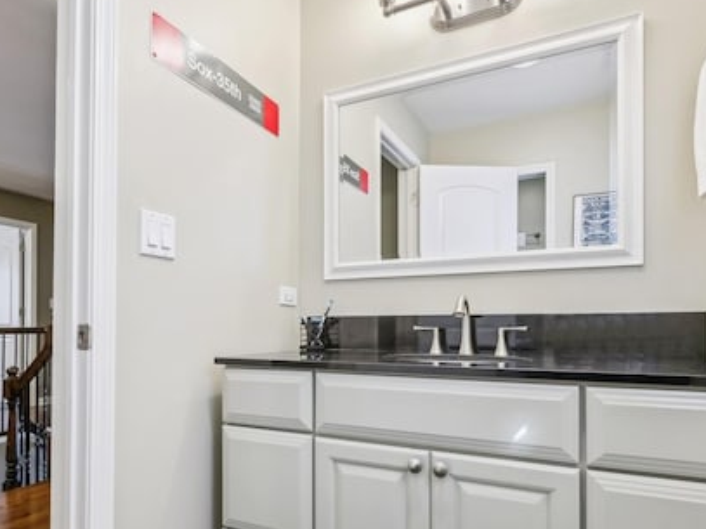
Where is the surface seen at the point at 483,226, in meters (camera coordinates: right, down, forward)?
(0.44, -0.13, 1.73)

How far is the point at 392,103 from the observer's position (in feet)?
6.29

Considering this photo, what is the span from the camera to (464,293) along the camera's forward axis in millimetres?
1721

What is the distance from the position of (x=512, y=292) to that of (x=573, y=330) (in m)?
0.22

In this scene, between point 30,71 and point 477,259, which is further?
point 30,71

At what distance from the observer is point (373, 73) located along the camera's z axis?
193 centimetres

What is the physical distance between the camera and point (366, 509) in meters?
1.18

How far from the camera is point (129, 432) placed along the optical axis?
1.17m

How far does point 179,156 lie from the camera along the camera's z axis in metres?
1.39

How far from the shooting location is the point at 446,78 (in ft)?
5.95

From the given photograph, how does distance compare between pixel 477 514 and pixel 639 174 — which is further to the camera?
pixel 639 174

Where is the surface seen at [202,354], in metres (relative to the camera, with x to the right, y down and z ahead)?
(-0.46, 0.27, 1.44)

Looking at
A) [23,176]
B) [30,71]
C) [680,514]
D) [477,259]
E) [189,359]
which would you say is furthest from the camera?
[23,176]

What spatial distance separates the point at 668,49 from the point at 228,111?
4.41ft

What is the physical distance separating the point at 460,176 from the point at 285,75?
790 millimetres

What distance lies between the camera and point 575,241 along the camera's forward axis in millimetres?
1598

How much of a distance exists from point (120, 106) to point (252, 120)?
599mm

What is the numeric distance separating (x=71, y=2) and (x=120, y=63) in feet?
0.55

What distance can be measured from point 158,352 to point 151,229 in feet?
1.07

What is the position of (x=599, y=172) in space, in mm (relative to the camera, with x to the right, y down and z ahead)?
(762, -282, 1597)

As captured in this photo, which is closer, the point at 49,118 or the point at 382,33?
the point at 382,33

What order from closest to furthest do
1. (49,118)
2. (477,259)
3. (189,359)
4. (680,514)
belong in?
(680,514) < (189,359) < (477,259) < (49,118)

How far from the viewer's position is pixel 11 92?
3.14 m
